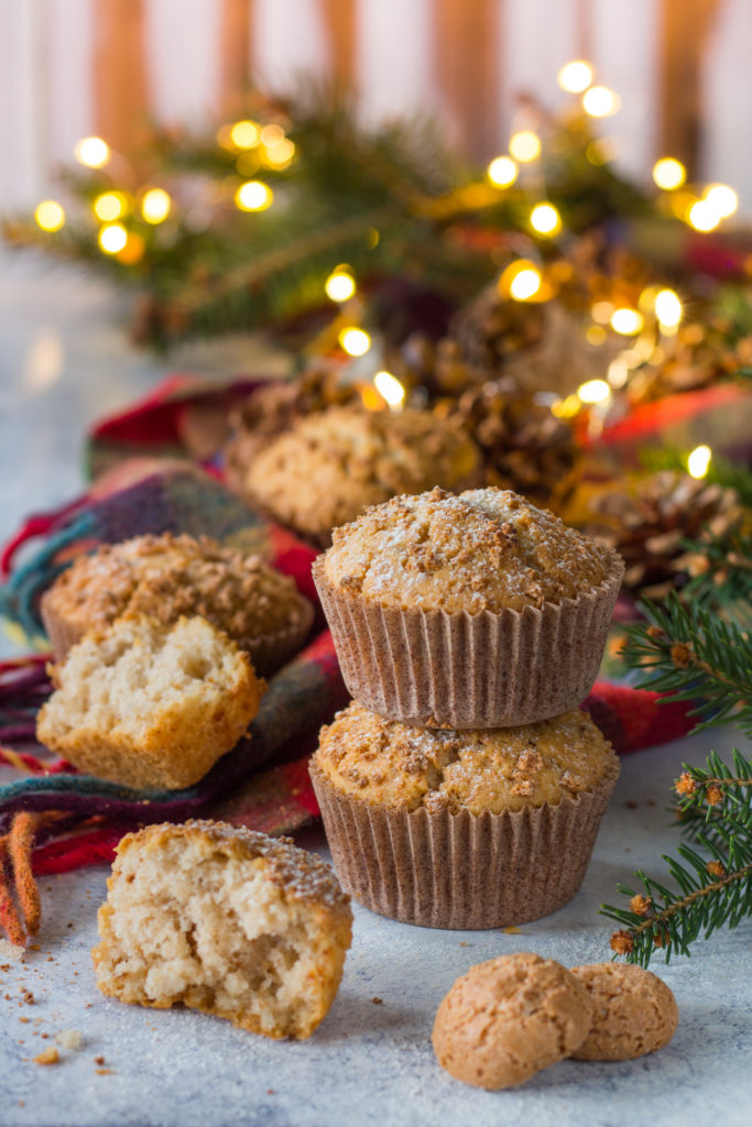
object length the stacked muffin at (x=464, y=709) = 10.0 centimeters
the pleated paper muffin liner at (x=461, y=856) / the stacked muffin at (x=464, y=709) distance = 3.5 centimeters
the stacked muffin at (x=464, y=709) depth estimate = 43.4 centimeters
